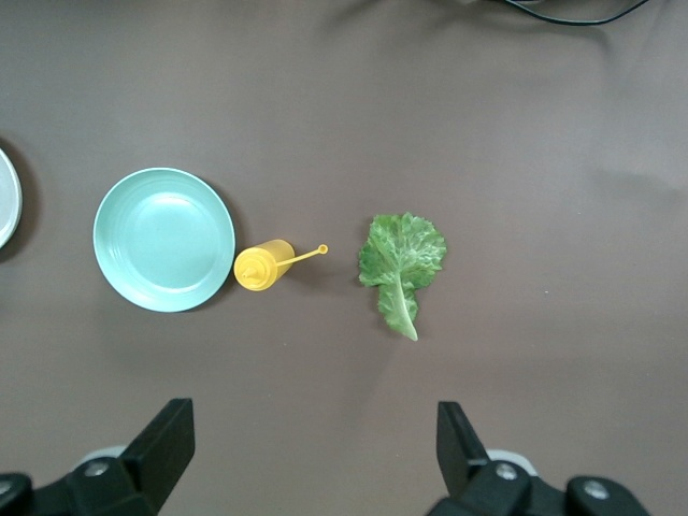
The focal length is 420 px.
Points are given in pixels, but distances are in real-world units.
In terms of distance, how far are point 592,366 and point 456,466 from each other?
22.98 inches

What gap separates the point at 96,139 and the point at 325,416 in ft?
1.698

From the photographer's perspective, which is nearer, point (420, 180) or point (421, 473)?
point (420, 180)

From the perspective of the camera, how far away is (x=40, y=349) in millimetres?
621

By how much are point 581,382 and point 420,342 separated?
9.51 inches

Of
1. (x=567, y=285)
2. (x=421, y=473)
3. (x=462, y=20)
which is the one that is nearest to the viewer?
(x=462, y=20)

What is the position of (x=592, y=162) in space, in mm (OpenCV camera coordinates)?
(337, -133, 565)

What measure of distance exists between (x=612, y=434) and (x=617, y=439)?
1.1 cm

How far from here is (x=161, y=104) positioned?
57.4 centimetres

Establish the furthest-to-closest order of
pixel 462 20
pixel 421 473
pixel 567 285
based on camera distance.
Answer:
pixel 421 473 → pixel 567 285 → pixel 462 20

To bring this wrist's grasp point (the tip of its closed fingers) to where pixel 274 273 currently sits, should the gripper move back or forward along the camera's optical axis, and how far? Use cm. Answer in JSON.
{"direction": "forward", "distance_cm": 29.1}

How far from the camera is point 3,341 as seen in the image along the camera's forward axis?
0.621m

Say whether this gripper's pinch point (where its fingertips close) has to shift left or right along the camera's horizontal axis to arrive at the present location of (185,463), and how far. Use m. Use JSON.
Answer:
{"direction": "left", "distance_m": 0.044}

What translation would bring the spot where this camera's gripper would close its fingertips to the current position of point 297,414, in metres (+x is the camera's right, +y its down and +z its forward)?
(-0.063, 0.171, 0.456)

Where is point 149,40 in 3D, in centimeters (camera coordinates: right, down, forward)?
(-27.0, -30.1, 56.4)

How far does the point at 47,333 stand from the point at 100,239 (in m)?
0.180

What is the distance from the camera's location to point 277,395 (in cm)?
61.7

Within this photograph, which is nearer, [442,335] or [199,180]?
[199,180]

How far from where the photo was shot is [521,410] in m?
0.609

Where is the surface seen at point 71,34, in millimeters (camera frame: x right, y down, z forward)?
(-378, -309, 567)

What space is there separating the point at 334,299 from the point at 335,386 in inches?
5.15

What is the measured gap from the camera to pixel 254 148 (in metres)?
0.577

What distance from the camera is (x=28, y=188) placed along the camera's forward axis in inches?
23.33

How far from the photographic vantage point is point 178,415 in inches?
5.37

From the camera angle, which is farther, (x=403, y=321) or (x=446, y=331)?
(x=446, y=331)

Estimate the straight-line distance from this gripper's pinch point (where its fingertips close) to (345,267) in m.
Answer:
0.431

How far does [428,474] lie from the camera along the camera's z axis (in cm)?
62.5
